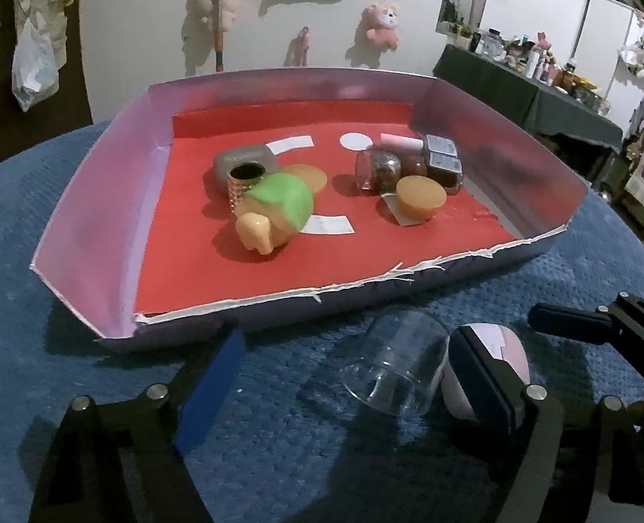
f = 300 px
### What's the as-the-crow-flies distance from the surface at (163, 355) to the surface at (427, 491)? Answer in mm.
137

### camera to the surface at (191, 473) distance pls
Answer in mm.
93

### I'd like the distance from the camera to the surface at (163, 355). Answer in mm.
128

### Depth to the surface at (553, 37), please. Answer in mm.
1132

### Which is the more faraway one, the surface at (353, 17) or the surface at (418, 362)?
surface at (353, 17)

